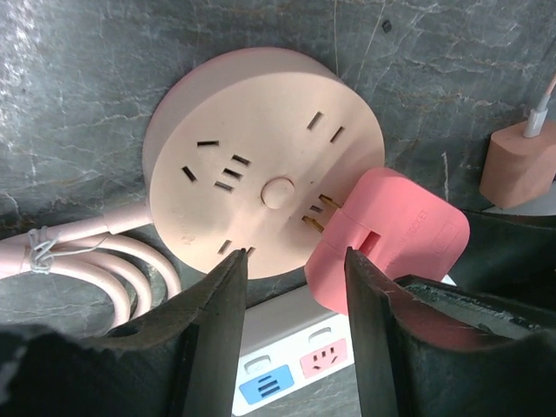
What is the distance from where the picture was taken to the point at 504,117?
0.708ft

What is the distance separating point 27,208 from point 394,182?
148 mm

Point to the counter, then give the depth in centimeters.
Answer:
(31,104), 13.5 centimeters

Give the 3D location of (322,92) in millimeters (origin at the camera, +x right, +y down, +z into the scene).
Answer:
(16, -42, 135)

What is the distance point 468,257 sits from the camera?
0.604ft

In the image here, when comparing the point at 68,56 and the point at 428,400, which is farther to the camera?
the point at 68,56

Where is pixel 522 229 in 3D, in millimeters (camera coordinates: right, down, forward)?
(126, 11, 185)

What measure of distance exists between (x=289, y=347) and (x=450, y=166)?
0.491 ft

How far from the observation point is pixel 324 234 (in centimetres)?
16.0

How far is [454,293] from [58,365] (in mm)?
140

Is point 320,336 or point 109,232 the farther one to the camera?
point 320,336

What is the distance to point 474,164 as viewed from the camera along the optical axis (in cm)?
23.2

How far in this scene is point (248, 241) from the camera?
167 mm

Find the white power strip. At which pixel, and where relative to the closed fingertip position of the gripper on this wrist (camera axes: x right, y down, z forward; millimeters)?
(292, 348), offset (2, 68, 84)

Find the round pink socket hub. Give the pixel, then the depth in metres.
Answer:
(257, 156), 0.143 metres

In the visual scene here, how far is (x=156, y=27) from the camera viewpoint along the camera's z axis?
0.435 ft

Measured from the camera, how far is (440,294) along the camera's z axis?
0.144 m

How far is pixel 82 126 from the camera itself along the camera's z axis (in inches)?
5.69

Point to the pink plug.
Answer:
(387, 235)

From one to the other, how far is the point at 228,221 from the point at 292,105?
54mm

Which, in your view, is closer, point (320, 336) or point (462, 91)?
point (462, 91)
